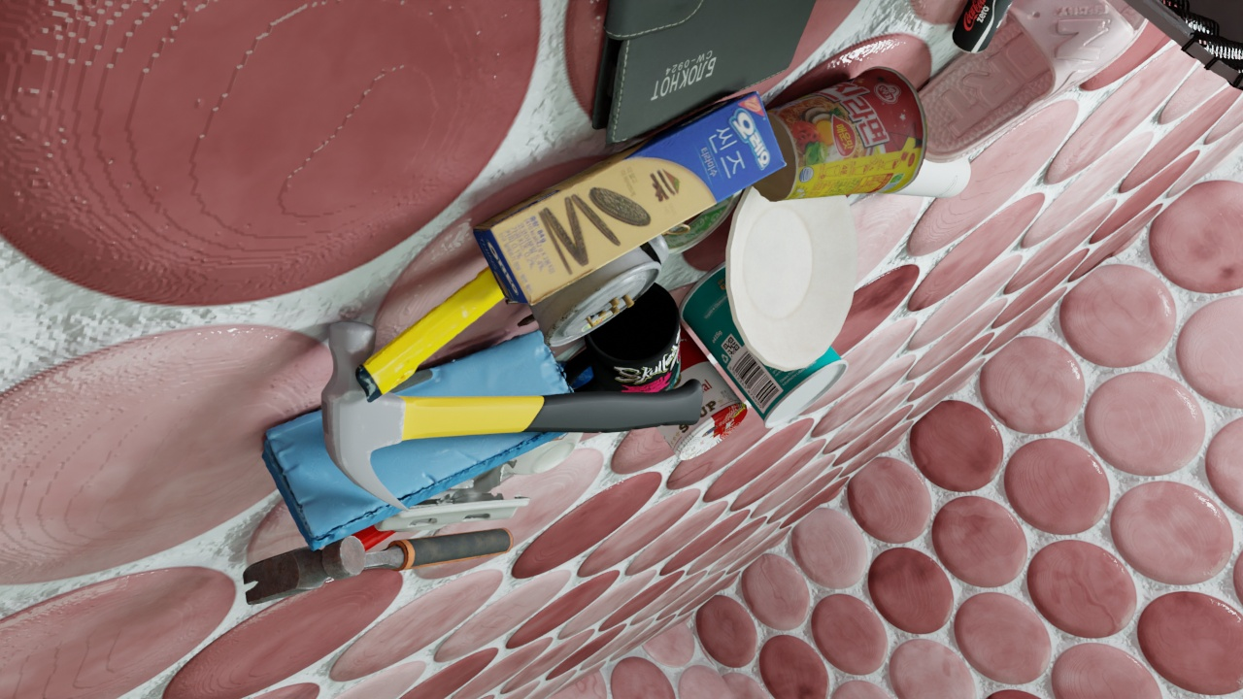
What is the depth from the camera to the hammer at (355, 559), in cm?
84.6
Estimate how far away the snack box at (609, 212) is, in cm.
58.7
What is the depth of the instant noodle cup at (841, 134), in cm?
68.8
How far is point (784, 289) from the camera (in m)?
0.78
